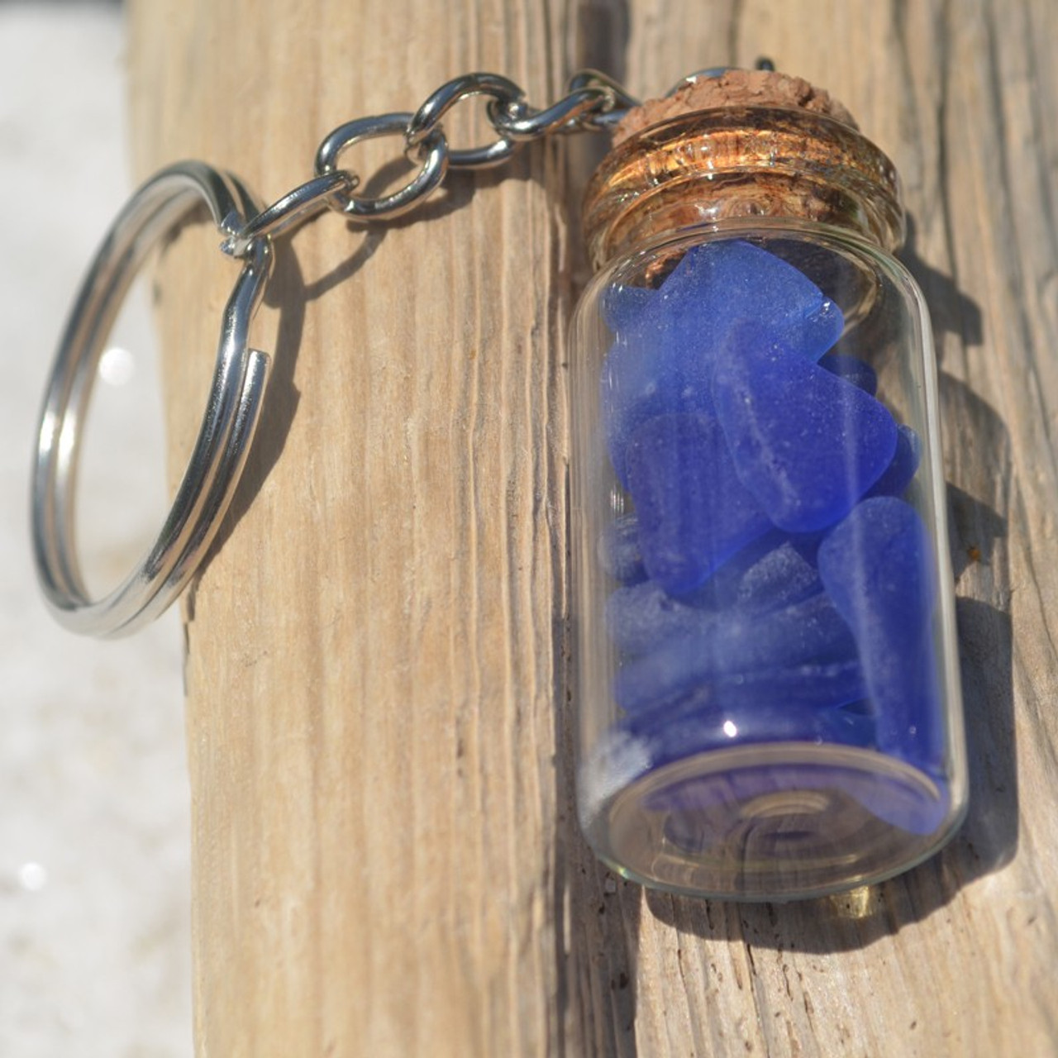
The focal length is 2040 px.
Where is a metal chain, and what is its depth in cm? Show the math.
Pixel: (434, 150)
Endpoints: (231, 226), (615, 83)
Apparent span = sqrt((615 - 231)^2 + (226 - 83)^2) = 410 px
Actual span ≈ 2.6 cm
Distance from the camera = focal length * actual span / apparent span = 2040 * 2.6 / 410 = 12.9 cm
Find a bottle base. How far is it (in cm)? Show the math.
Pixel: (771, 822)
Endpoints: (588, 831), (959, 812)
Apparent span = sqrt((959 - 588)^2 + (831 - 812)^2) = 371 px
Actual span ≈ 2.1 cm
Distance from the camera = focal length * actual span / apparent span = 2040 * 2.1 / 371 = 11.5 cm
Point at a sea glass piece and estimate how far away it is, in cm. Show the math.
Pixel: (891, 619)
Endpoints: (868, 501), (918, 765)
Apparent span = sqrt((918 - 868)^2 + (765 - 501)^2) = 269 px
Actual span ≈ 1.5 cm
Distance from the camera = focal length * actual span / apparent span = 2040 * 1.5 / 269 = 11.4 cm
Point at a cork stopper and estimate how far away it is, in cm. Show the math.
Pixel: (740, 165)
Endpoints: (597, 172), (886, 159)
Apparent span = sqrt((886 - 597)^2 + (172 - 159)^2) = 289 px
Actual span ≈ 1.7 cm
Distance from the camera = focal length * actual span / apparent span = 2040 * 1.7 / 289 = 12.0 cm
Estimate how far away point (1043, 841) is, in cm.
12.1
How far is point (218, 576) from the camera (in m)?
0.129
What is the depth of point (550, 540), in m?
0.125
